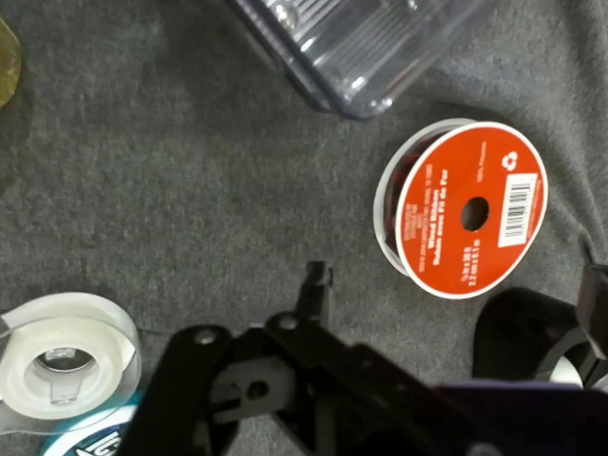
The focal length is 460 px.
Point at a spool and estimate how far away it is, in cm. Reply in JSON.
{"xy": [462, 192], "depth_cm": 24.2}
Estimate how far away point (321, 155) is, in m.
0.233
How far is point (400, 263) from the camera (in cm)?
24.8
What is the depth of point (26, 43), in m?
0.172
